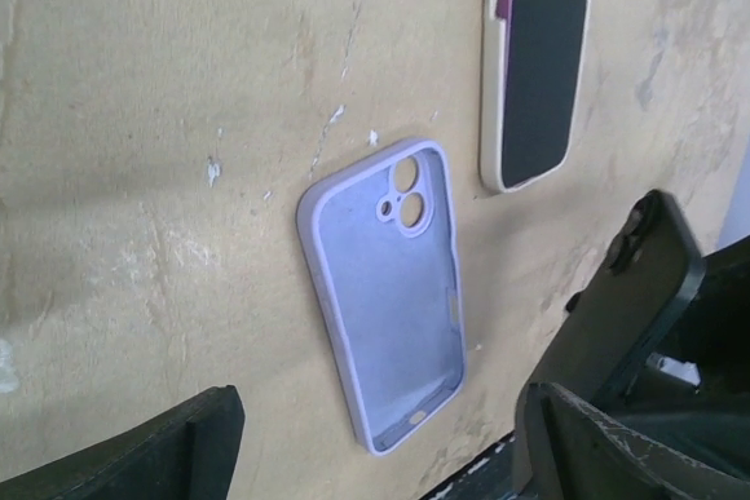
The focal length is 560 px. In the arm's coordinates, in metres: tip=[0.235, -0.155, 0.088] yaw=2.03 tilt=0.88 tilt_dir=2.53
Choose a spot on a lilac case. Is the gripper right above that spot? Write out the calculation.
Lilac case: pixel (384, 264)
Where the gripper would land: (224, 301)
Gap right in the image ≈ 0.077 m
Gap up in the image ≈ -0.007 m (measured in the arm's xy plane; from this camera angle, the point appears above the landing spot)
Image right, in the arm's axes = (cos(yaw), sin(yaw)) = (cos(2.03), sin(2.03)) = (-0.443, 0.896)
Image up, in the arm's axes = (-sin(yaw), cos(yaw)) = (-0.896, -0.443)
Move = gap right × image right + gap up × image up = 0.077 × (-0.443, 0.896) + (-0.007) × (-0.896, -0.443) = (-0.028, 0.072) m
Target = tip + move = (0.235, -0.155) + (-0.028, 0.072) = (0.207, -0.083) m
Length of the move = √((-0.028)² + 0.072²) = 0.077 m
Lined up (within 0.02 m)? 0.077 ≥ 0.02, so no
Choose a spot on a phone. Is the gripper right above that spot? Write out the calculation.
Phone: pixel (537, 14)
Where the gripper would land: (224, 301)
Gap right in the image ≈ 0.166 m
Gap up in the image ≈ 0.096 m
Image right, in the arm's axes = (cos(yaw), sin(yaw)) = (cos(2.03), sin(2.03)) = (-0.443, 0.896)
Image up, in the arm's axes = (-sin(yaw), cos(yaw)) = (-0.896, -0.443)
Move = gap right × image right + gap up × image up = 0.166 × (-0.443, 0.896) + 0.096 × (-0.896, -0.443) = (-0.160, 0.106) m
Target = tip + move = (0.235, -0.155) + (-0.160, 0.106) = (0.075, -0.049) m
Length of the move = √((-0.160)² + 0.106²) = 0.192 m
Lined up (within 0.02 m)? 0.192 ≥ 0.02, so no
